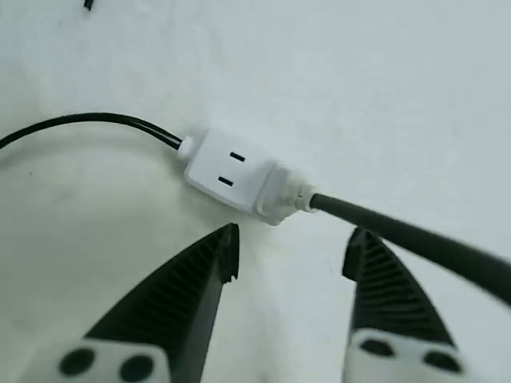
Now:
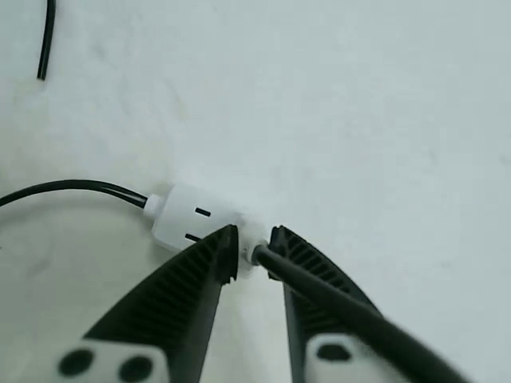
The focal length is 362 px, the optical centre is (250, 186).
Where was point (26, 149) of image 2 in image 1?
[64, 78]
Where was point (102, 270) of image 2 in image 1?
[130, 206]
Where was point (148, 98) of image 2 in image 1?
[191, 40]
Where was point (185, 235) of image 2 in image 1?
[218, 178]
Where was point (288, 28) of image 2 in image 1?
out of view
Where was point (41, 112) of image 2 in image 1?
[83, 43]
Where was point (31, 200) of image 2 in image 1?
[64, 130]
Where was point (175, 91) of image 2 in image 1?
[218, 36]
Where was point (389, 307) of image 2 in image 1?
hidden
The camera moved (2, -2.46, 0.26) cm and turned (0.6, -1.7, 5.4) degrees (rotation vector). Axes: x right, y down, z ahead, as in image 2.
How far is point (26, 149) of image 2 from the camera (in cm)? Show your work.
Same point in image 1: (64, 78)
Lens distortion: small
With the camera's turn undone = (64, 78) rotated by (-0.6, 1.7, -5.4) degrees = (69, 101)
Disparity in y = 101 - 149 = -48 px
Pixels from centre = 101 - 186 = -85 px
Depth = (focal length * move down - pixels from centre * move ahead) / disparity = (362 * (-2.46) - (-85) * 0.26) / (-48) = (-890.52 - (-22.1)) / (-48) = -868.42 / (-48) = 18.1 cm
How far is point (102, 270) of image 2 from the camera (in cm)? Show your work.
Same point in image 1: (130, 206)
Lens distortion: small
With the camera's turn undone = (130, 206) rotated by (-0.6, 1.7, -5.4) degrees = (144, 220)
Disparity in y = 220 - 270 = -50 px
Pixels from centre = 220 - 186 = 34 px
Depth = (focal length * move down - pixels from centre * move ahead) / disparity = (362 * (-2.46) - 34 * 0.26) / (-50) = (-890.52 - 8.84) / (-50) = -899.36 / (-50) = 18.0 cm
